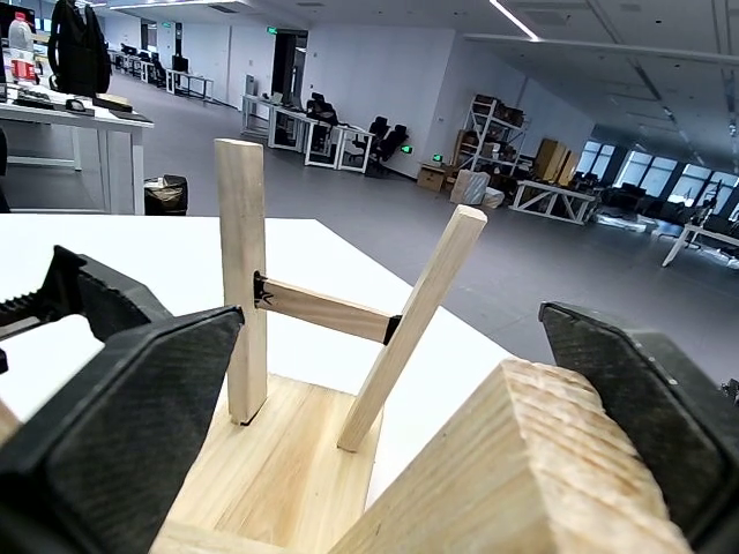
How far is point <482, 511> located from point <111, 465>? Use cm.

6.1

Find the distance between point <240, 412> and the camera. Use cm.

29.4

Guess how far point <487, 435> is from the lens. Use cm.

7.3

